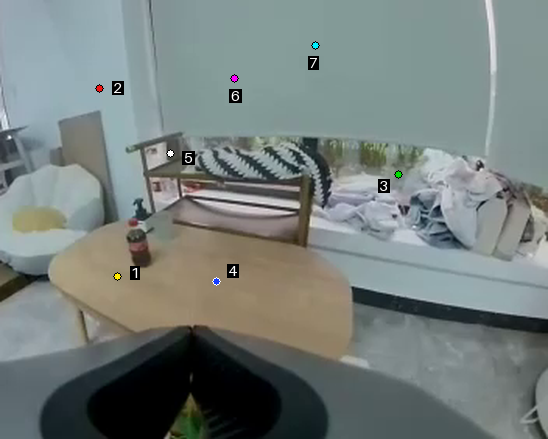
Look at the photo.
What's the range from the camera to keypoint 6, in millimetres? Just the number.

1101

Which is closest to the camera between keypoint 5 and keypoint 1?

keypoint 1

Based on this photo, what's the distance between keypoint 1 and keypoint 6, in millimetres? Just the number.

1080

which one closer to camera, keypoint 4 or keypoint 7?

keypoint 4

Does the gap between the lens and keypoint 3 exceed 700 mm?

yep

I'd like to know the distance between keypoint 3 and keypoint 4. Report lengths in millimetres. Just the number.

1189

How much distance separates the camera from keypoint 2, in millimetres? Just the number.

1081

